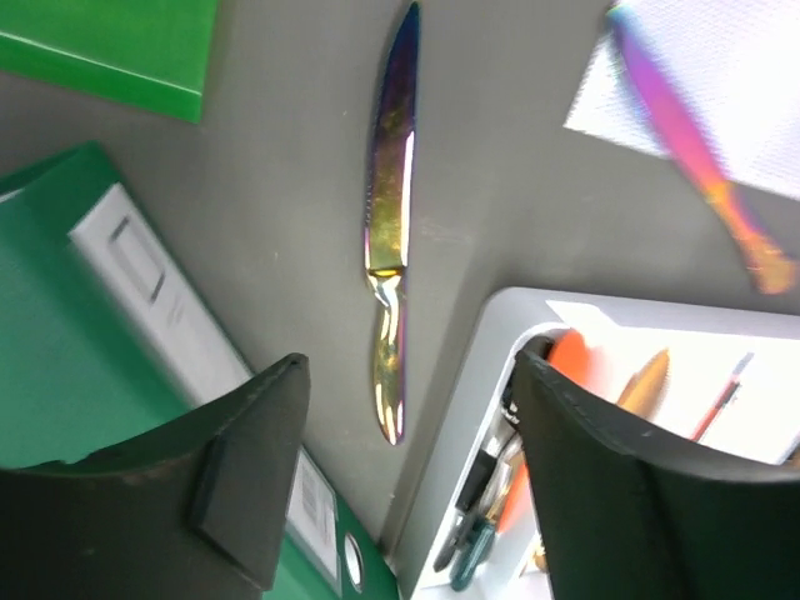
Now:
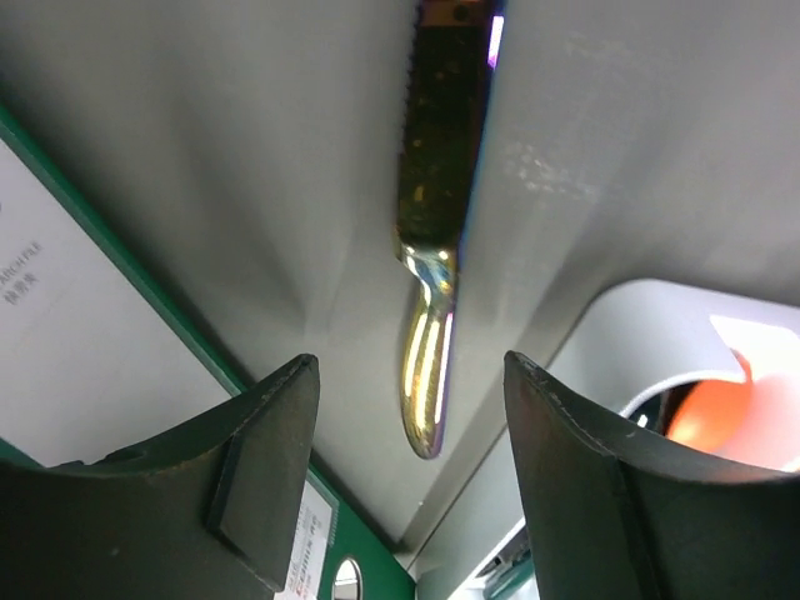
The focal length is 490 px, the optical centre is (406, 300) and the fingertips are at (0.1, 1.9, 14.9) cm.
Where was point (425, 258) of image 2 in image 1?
[384, 285]
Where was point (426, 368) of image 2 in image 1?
[390, 363]
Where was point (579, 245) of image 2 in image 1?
[469, 270]
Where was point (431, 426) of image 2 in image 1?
[396, 411]
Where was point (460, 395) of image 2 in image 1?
[413, 386]
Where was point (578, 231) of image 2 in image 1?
[467, 262]
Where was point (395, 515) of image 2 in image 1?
[373, 511]
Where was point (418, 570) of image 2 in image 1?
[395, 567]
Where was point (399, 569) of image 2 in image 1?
[384, 564]
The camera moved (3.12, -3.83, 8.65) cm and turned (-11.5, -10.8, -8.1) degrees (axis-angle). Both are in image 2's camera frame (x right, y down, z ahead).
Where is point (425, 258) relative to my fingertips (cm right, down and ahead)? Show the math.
Same point in image 1: (384, 285)
Lens distortion: small
Without the rotation = (384, 285) rotated by (11.5, 10.8, 8.1) degrees = (487, 188)
Shift in y = 188 − 258 = -70 px
Pixels from centre = 188 − 300 = -112 px
Depth = (focal length × move down − pixels from centre × move ahead) / shift = (490 × (-3.83) − (-112) × 8.65) / (-70) = (-1876.7 − (-968.8)) / (-70) = -907.9 / (-70) = 13.0 cm
Right of the camera = (x − centre x) × depth / focal length = (425 − 406) × 13.0 / 490 = 0.5 cm
Down from the camera = (y − centre y) × depth / focal length = (258 − 300) × 13.0 / 490 = -1.1 cm
Offset = (right, down, depth) − fingertips = (0.5, -1.1, 13.0) − (0.1, 1.9, 14.9) = (0.4, -3.0, -1.9) cm
Is that point where the fingertips would close? no
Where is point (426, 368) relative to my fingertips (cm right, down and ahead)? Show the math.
Same point in image 1: (390, 363)
Lens distortion: small
Without the rotation = (390, 363) rotated by (11.5, 10.8, 8.1) degrees = (481, 268)
Shift in y = 268 − 368 = -100 px
Pixels from centre = 268 − 300 = -32 px
Depth = (focal length × move down − pixels from centre × move ahead) / shift = (490 × (-3.83) − (-32) × 8.65) / (-100) = (-1876.7 − (-276.8)) / (-100) = -1599.9 / (-100) = 16.0 cm
Right of the camera = (x − centre x) × depth / focal length = (426 − 406) × 16.0 / 490 = 0.7 cm
Down from the camera = (y − centre y) × depth / focal length = (368 − 300) × 16.0 / 490 = 2.2 cm
Offset = (right, down, depth) − fingertips = (0.7, 2.2, 16.0) − (0.1, 1.9, 14.9) = (0.6, 0.3, 1.1) cm
Is that point where the fingertips would close? maybe
